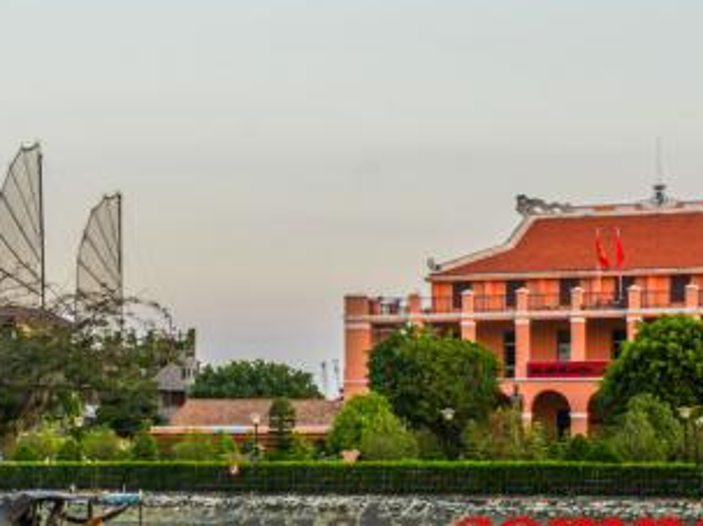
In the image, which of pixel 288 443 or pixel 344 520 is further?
pixel 288 443

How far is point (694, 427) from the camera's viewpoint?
72.2 metres

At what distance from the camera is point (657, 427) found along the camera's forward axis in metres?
76.3

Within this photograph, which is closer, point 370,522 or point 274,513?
point 370,522

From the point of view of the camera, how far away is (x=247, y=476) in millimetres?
69147

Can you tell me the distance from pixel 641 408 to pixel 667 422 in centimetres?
273

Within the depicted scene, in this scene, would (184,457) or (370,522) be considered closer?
(370,522)

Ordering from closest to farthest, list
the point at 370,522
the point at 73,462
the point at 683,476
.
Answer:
the point at 370,522 → the point at 683,476 → the point at 73,462

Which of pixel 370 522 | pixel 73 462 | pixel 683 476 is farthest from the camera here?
pixel 73 462

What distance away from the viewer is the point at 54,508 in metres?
42.1

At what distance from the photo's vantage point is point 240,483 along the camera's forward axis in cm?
6920

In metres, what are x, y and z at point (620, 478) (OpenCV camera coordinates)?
(7.96, 6.39, 64.16)

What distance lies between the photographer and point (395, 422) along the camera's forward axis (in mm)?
79912

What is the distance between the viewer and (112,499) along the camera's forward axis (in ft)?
136

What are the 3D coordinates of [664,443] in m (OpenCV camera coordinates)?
(10.17, 5.88, 70.47)

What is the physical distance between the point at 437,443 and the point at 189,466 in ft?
39.5

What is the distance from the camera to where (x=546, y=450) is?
2834 inches

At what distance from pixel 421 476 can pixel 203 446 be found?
41.2 feet

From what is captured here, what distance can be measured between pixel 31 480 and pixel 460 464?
15862mm

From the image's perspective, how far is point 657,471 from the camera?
63619 mm

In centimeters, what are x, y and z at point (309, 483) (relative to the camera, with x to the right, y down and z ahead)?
(-134, 705, 6869)

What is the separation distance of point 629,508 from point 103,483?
18.3 meters

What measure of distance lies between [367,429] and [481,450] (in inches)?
274
